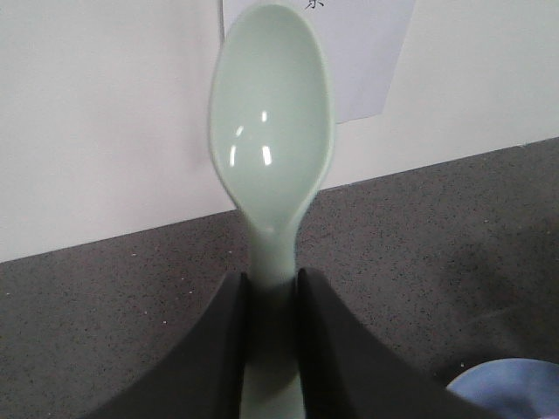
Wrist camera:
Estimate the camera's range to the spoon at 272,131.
13.1 cm
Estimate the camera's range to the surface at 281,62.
13.1 cm
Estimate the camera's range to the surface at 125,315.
47.2 cm
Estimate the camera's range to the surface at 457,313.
46.8 cm
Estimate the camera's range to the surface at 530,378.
39.9 cm
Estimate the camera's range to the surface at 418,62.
49.8 cm
